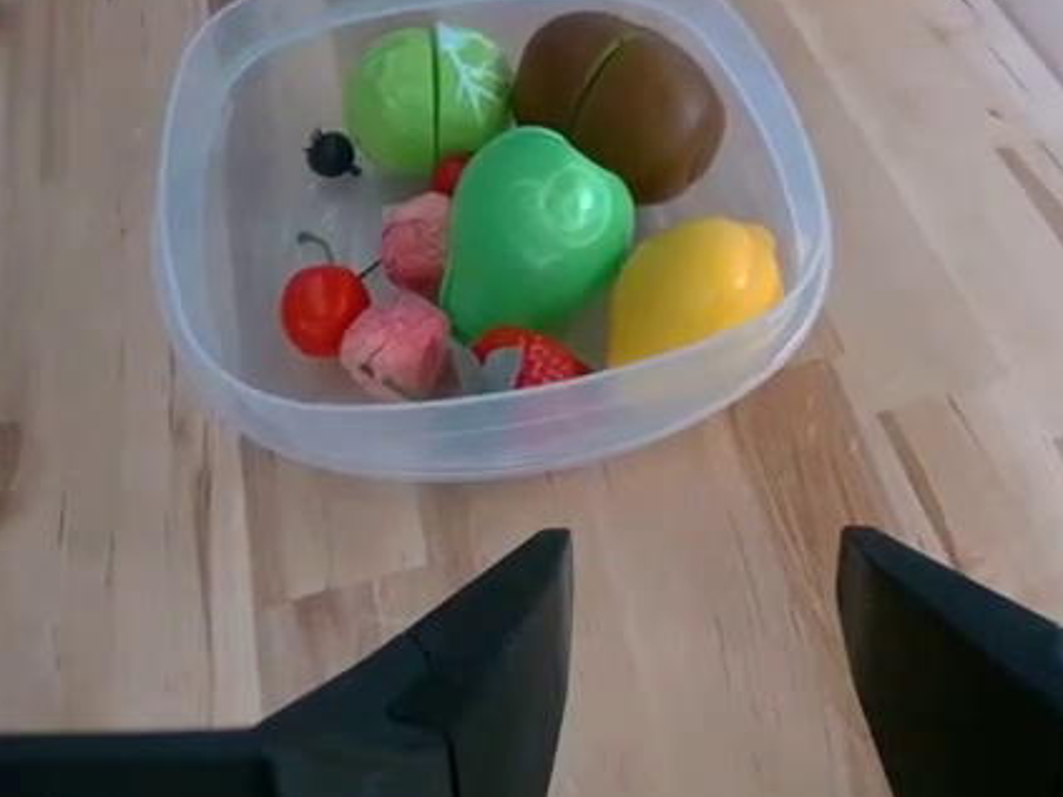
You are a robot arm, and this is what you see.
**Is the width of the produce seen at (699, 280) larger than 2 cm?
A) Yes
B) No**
A

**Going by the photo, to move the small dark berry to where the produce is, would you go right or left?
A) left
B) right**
B

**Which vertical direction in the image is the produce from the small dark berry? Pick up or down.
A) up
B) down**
B

